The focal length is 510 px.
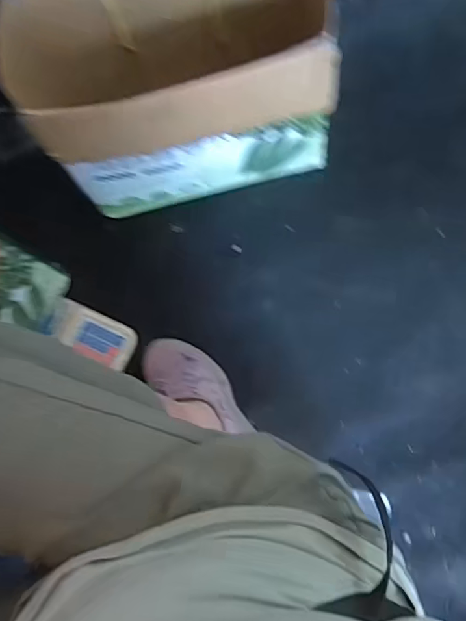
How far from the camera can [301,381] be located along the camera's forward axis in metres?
0.751

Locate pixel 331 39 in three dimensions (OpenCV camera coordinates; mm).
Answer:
(108, -287, 566)

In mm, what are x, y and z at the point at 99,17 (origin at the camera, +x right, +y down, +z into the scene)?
(-154, -343, 660)

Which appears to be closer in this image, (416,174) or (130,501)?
(130,501)

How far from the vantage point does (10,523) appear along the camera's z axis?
34.8cm

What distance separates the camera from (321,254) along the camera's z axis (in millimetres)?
776

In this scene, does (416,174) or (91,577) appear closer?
(91,577)

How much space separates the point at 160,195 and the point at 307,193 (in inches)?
8.78

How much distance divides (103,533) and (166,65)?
628mm

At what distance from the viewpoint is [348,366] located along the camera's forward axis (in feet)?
2.456

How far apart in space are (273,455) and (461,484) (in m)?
0.448

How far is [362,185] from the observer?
79.1cm

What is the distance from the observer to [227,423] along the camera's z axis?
634 millimetres

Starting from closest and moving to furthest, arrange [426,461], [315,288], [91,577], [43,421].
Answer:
[91,577] < [43,421] < [426,461] < [315,288]

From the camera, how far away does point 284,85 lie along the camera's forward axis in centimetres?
58.6

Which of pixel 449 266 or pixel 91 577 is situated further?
pixel 449 266

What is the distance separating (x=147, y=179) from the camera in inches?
28.72

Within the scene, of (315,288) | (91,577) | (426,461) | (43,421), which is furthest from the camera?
(315,288)

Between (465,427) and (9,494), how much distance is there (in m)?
0.599

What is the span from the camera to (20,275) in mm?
634

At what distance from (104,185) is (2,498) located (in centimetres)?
48.6

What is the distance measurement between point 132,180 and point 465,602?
744 millimetres

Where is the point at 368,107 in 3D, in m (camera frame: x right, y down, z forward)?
(0.214, -0.313, 0.811)
